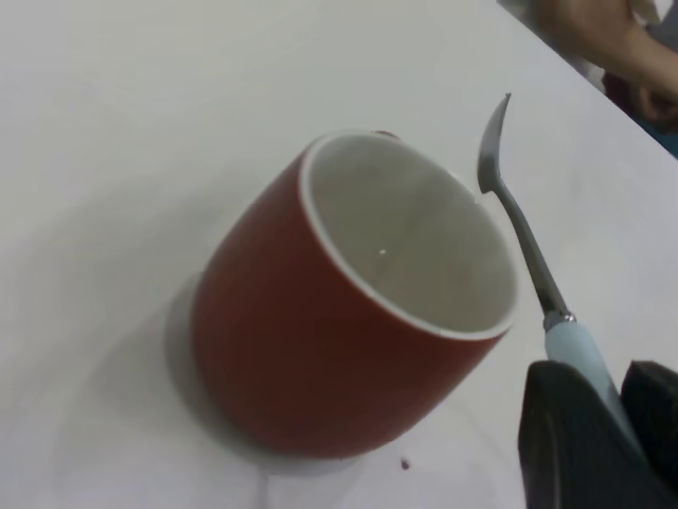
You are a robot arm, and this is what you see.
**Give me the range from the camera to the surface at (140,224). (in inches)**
roughly 9.8 inches

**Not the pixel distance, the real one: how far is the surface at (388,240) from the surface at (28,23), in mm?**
roughly 184 millimeters

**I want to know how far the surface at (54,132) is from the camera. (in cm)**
roughly 25.4 centimeters

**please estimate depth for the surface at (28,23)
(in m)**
roughly 0.282 meters

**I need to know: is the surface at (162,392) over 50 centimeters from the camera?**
no

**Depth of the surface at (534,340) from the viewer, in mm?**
roughly 341 millimeters

